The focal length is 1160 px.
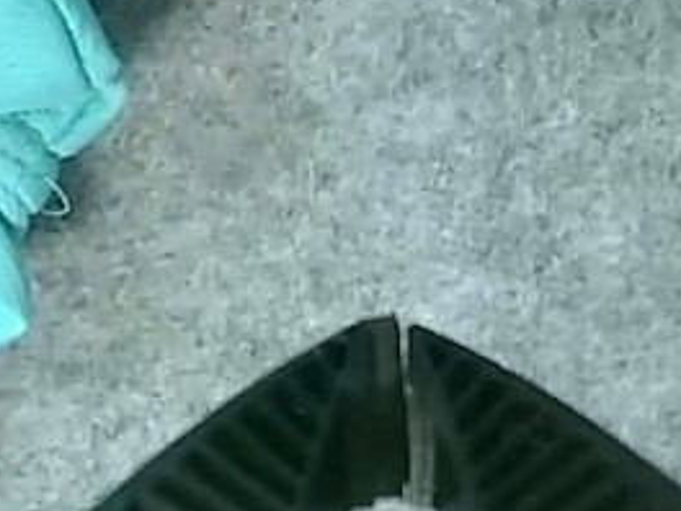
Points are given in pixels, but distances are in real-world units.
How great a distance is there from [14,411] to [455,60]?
10.5 centimetres

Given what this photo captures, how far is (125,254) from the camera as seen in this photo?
0.669 ft

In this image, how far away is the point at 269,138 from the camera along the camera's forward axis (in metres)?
0.189

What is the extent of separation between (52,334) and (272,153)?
5.4 centimetres

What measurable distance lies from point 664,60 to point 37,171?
0.311 feet

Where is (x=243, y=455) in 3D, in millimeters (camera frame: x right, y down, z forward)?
(-8, 17, 106)

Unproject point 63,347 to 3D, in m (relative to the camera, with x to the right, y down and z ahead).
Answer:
(-0.048, 0.016, 0.215)

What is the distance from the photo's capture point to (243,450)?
0.107 m

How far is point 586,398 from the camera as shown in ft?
0.663

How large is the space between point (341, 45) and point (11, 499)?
0.111m

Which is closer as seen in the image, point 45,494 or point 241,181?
point 241,181

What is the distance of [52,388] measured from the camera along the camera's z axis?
21.9cm

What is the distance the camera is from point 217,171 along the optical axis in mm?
194

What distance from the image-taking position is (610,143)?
0.181 m

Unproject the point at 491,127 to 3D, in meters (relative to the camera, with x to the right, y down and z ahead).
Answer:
(0.024, -0.020, 0.183)

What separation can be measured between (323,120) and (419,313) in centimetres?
3.8

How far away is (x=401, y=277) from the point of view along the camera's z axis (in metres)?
0.197

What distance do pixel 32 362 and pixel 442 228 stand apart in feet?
0.258

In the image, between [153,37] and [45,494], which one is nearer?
[153,37]

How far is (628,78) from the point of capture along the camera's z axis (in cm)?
17.6
